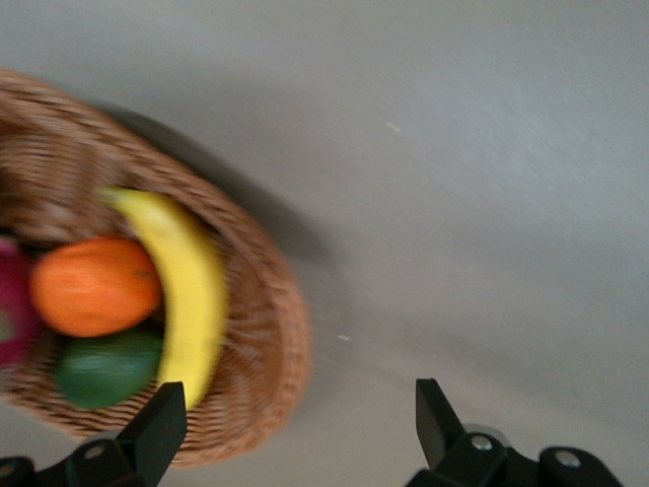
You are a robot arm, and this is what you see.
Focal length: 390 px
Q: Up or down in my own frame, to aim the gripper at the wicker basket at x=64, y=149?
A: Up
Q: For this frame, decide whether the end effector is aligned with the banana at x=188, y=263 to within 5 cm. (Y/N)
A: N
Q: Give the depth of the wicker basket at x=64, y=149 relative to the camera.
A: 29 cm
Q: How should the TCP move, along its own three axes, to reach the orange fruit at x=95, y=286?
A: Left by 14 cm; up by 2 cm; forward by 10 cm
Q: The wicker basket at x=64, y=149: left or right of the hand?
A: Left
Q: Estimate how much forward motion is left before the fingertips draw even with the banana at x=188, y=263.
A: 11 cm
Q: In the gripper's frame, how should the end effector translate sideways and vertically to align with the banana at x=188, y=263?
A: Left by 8 cm; up by 3 cm
